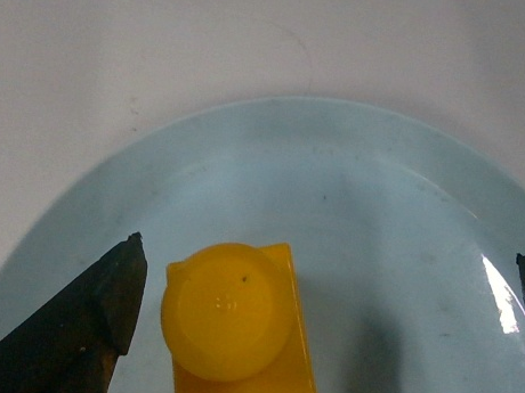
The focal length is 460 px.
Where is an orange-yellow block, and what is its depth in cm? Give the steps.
Pixel: (232, 321)
Edge pixels: (169, 348), (302, 325)
Apparent span = sqrt((302 - 169)^2 + (348 - 325)^2) = 135 px
Actual span: about 2.7 cm
Distance from the camera = focal length * actual span / apparent span = 460 * 2.7 / 135 = 9.2 cm
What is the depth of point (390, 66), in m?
0.196
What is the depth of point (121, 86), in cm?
19.2
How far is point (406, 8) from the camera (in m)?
0.212
